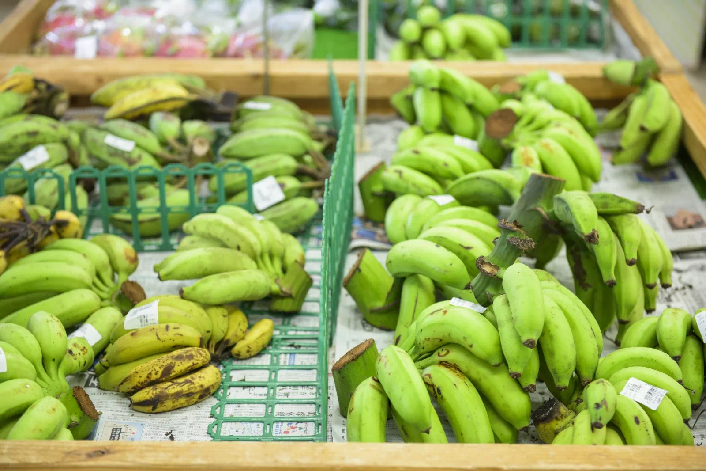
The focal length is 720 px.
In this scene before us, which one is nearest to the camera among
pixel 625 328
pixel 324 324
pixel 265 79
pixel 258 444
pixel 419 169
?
pixel 258 444

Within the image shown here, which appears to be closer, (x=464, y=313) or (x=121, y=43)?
(x=464, y=313)

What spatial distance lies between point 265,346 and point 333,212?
14.8 inches

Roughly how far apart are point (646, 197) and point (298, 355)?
136 centimetres

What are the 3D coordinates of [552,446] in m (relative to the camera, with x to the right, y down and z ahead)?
(0.33, 0.34, 1.18)

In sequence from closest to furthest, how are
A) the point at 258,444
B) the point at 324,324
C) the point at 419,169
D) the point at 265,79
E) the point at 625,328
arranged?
the point at 258,444, the point at 324,324, the point at 625,328, the point at 419,169, the point at 265,79

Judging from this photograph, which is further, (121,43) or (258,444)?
(121,43)

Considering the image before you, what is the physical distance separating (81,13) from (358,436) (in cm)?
274

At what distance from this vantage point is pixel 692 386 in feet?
4.99

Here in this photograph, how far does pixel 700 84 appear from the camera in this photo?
3088 mm

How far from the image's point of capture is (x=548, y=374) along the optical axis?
150 centimetres

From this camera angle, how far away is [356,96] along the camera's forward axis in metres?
2.86

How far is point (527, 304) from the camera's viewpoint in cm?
130

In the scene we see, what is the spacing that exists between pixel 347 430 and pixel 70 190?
124 cm

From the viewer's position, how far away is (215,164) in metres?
2.37

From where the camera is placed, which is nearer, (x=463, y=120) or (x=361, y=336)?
(x=361, y=336)

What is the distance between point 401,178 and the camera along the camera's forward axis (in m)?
2.15

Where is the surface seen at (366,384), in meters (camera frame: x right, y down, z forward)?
(0.02, 0.28, 1.36)

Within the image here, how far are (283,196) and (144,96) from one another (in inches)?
26.5

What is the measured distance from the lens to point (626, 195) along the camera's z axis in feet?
7.97

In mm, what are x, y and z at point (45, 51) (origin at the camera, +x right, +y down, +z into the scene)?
(-1330, -793, 3102)

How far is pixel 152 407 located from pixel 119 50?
6.44 ft

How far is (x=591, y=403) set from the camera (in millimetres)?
1270
